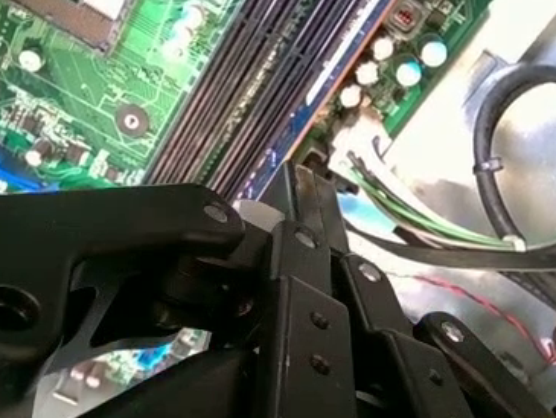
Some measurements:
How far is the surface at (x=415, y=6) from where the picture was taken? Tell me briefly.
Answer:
I'd estimate 0.186 m.
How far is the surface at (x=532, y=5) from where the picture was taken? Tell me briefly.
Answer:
I'd estimate 0.197 m.
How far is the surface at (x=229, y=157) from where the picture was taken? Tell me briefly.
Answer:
I'd estimate 0.214 m.
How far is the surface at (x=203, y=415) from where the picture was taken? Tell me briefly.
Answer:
I'd estimate 0.074 m.
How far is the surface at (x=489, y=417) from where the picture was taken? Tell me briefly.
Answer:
I'd estimate 0.102 m.
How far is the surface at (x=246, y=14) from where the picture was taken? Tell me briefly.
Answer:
I'd estimate 0.191 m.
